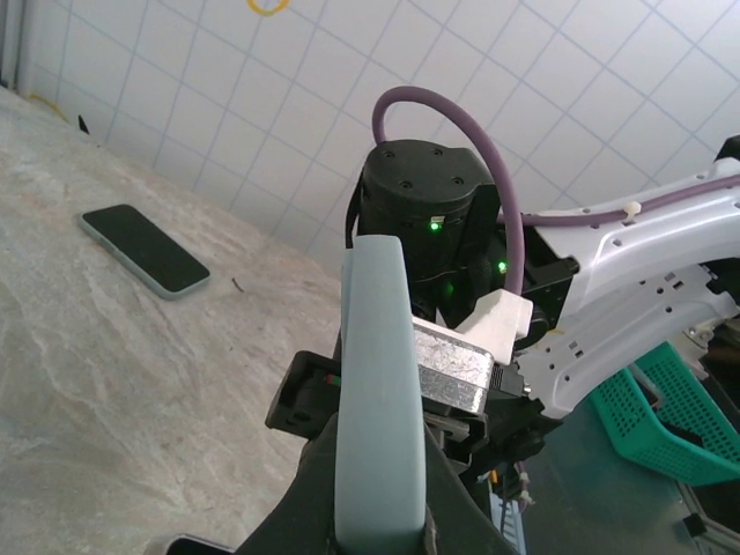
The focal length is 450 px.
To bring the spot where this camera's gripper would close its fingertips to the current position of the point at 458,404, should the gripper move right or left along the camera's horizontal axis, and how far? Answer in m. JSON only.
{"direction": "right", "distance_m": 0.029}

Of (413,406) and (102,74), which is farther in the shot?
(102,74)

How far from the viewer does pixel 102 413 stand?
14.89 inches

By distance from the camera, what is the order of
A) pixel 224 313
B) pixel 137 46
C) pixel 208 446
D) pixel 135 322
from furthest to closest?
1. pixel 137 46
2. pixel 224 313
3. pixel 135 322
4. pixel 208 446

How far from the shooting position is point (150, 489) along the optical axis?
0.356m

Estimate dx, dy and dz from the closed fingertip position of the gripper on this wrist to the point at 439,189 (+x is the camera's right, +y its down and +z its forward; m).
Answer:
(0.033, -0.076, 0.121)

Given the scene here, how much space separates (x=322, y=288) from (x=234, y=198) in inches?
8.85

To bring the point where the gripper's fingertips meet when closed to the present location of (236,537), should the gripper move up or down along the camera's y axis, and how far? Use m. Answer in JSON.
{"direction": "down", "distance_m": 0.176}

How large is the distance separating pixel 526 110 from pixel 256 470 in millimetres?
572

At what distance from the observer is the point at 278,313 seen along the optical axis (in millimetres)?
579

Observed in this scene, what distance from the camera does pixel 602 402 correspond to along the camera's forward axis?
81.2 cm

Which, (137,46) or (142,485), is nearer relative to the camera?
(142,485)

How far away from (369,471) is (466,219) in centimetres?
18.3

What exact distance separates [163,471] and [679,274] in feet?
1.553

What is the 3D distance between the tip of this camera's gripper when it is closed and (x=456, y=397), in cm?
6.3

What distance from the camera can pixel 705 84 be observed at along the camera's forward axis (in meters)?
0.603

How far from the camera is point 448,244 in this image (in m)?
0.230

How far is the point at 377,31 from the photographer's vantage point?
0.598m

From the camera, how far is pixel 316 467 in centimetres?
6.9

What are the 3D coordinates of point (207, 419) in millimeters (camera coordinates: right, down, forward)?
(-152, 131, 425)

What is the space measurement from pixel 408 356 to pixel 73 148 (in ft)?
2.239

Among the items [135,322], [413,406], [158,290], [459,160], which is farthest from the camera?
[158,290]

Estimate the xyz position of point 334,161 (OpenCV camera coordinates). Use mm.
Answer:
(-52, -182, 696)

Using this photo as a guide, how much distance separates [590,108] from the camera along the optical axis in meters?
0.628

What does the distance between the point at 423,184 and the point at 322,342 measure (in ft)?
1.309

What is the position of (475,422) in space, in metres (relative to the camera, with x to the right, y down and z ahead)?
(0.052, 0.069, 0.218)

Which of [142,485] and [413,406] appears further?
[142,485]
